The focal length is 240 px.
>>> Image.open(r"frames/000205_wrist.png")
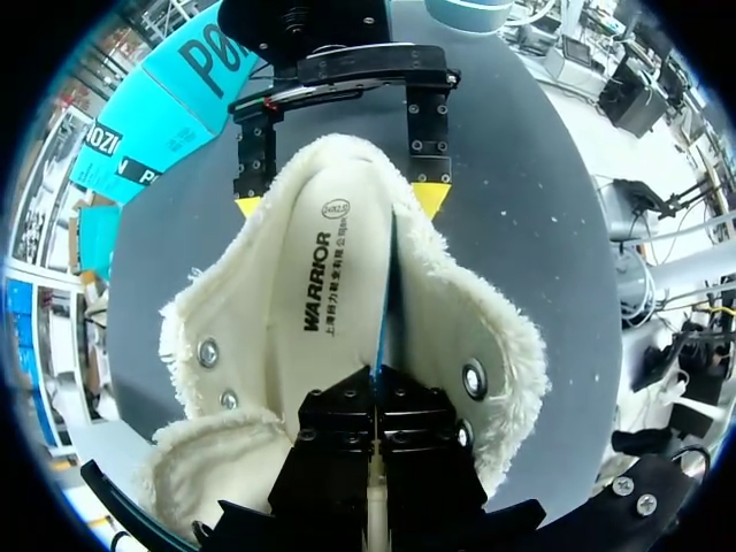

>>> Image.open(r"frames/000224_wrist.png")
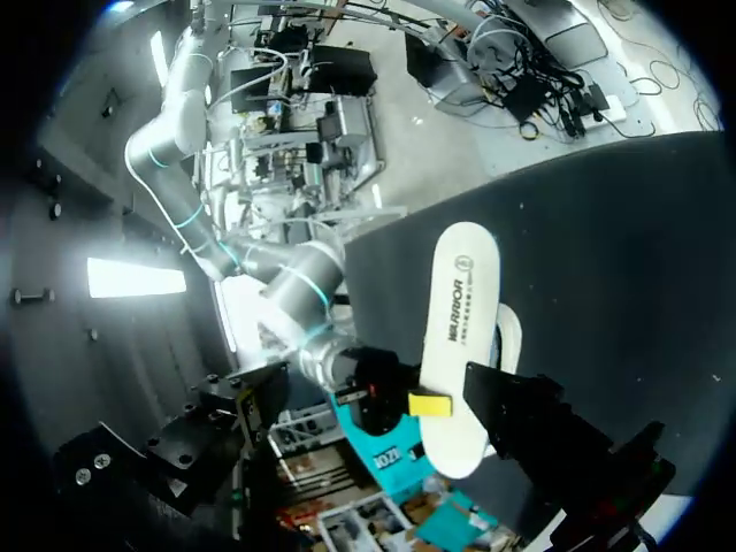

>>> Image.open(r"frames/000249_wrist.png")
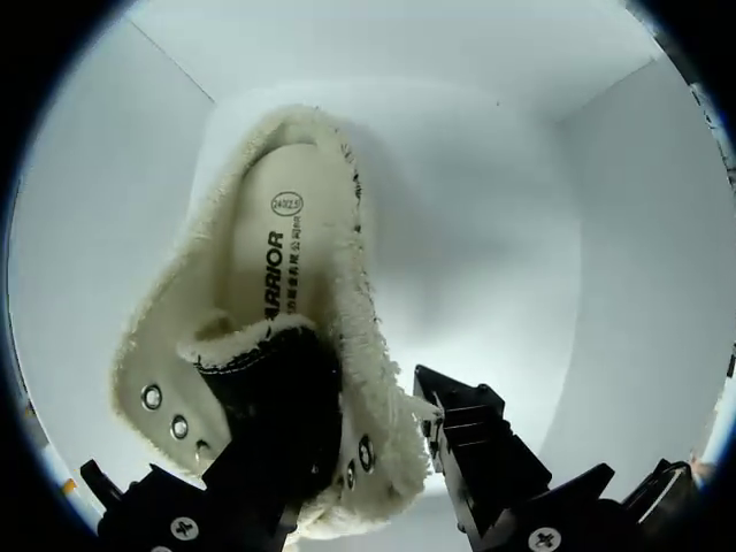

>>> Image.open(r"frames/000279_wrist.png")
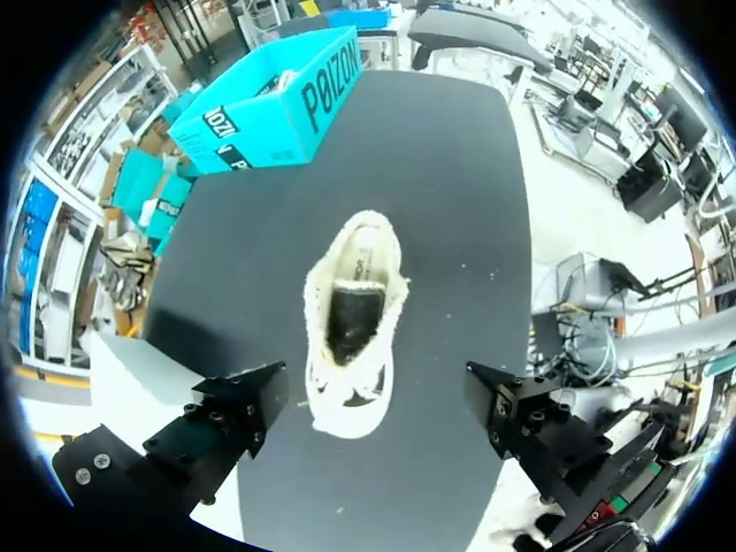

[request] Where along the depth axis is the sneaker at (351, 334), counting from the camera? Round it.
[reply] 23 cm
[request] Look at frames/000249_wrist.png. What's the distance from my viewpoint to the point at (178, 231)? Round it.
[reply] 12 cm
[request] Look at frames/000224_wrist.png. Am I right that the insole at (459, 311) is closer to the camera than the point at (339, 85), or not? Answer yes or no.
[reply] Yes
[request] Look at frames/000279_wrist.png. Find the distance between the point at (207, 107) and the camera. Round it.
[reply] 33 cm
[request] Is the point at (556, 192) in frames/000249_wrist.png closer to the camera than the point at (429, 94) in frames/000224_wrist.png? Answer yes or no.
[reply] Yes
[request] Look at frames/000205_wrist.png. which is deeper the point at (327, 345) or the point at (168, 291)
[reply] The point at (168, 291)
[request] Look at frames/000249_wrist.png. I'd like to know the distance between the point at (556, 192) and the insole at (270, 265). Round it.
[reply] 19 cm
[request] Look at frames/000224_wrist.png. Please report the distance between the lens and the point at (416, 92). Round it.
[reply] 120 cm
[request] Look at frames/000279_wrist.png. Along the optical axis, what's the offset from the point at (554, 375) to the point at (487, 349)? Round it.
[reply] -50 cm
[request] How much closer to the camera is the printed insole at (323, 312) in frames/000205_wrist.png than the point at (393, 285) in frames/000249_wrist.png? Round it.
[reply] 2 cm
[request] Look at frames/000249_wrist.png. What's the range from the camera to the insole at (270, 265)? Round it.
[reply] 11 cm
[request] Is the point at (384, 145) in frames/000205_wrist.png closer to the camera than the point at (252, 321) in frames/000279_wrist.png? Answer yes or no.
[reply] Yes
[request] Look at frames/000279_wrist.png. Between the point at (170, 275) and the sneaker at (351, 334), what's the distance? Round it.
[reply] 40 cm
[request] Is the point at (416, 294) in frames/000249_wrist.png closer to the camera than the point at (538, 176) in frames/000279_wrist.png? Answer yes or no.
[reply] Yes
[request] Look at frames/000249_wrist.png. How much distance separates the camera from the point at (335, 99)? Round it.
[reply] 13 cm
